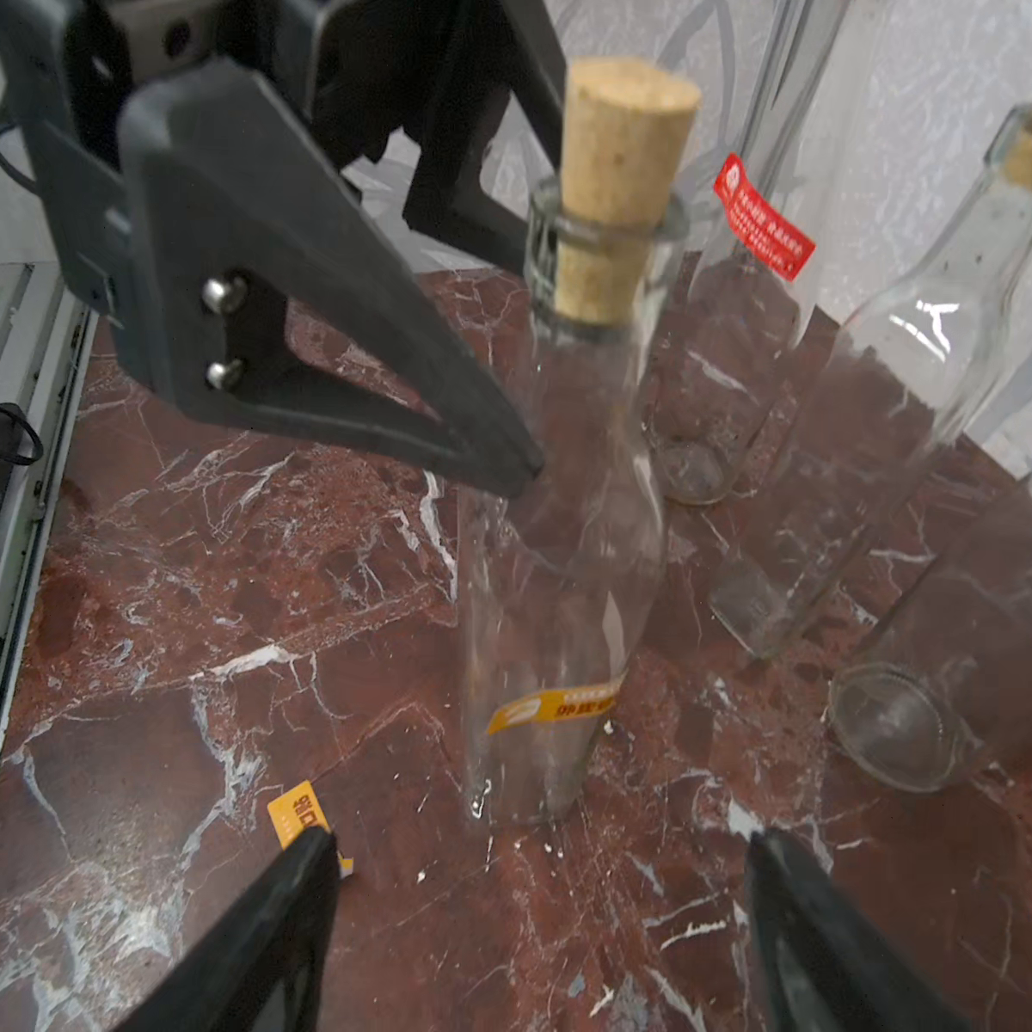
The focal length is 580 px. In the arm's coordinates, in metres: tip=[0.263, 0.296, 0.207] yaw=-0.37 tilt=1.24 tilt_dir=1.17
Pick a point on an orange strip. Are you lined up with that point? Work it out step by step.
Orange strip: at (559, 705)
Spot straight below the gripper: (494, 1013)
Gap right in the picture ~ 0.011 m
Gap up in the picture ~ 0.058 m
Picture right, in the arm's axes = (cos(yaw), sin(yaw)) = (cos(-0.37), sin(-0.37)) = (0.932, -0.362)
Picture up, in the arm's axes = (-sin(yaw), cos(yaw)) = (0.362, 0.932)
Move = gap right * picture right + gap up * picture up = 0.011 * (0.932, -0.362) + 0.058 * (0.362, 0.932) = (0.031, 0.050) m
New position = tip + move = (0.263, 0.296) + (0.031, 0.050) = (0.294, 0.346) m
Length of the move = sqrt(0.031**2 + 0.050**2) = 0.059 m
Lined up (within 0.02 m)? 0.059 >= 0.02, so no
